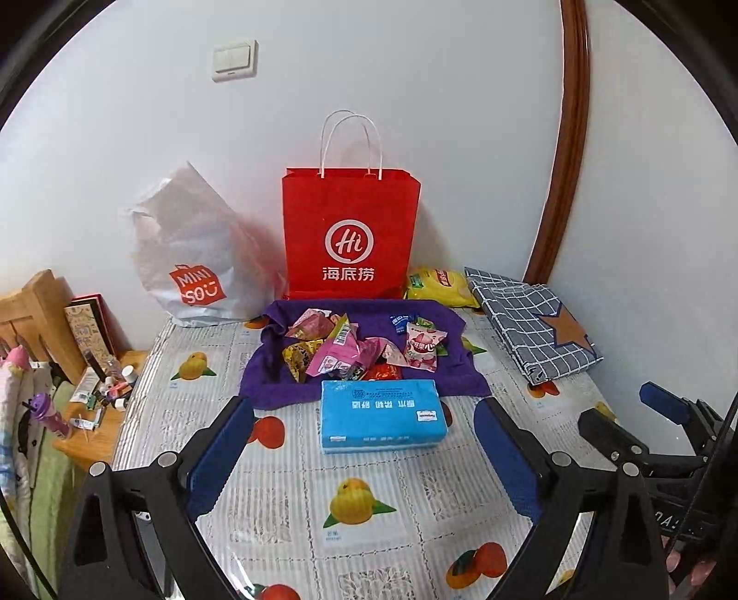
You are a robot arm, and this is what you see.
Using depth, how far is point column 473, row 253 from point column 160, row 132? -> Roughly 31.2 in
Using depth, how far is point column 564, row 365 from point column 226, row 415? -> Roughly 22.6 in
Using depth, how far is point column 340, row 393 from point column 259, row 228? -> Roughly 15.7 in
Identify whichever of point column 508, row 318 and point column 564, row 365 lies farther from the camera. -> Point column 508, row 318
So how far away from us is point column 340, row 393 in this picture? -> Roughly 13.6 in
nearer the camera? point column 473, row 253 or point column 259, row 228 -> Point column 259, row 228
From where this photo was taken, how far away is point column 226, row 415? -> Roughly 3.6 in
